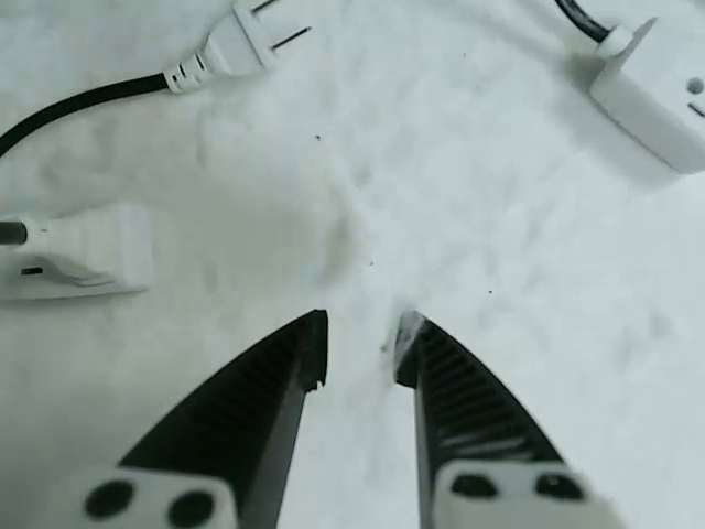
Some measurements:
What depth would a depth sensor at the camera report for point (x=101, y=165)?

178mm

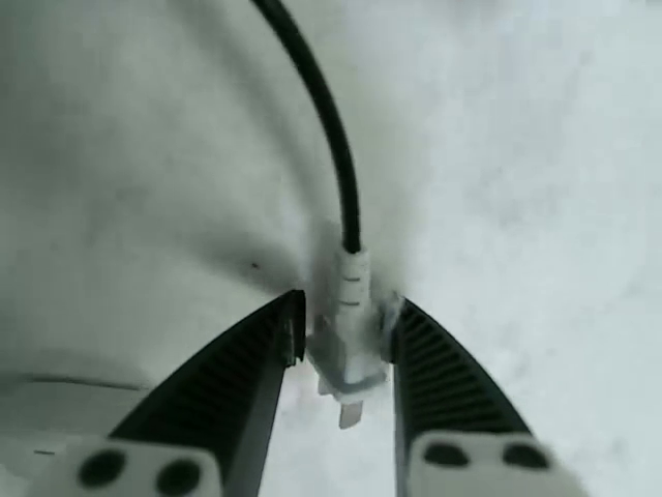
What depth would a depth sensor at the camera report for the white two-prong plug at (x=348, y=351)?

116mm

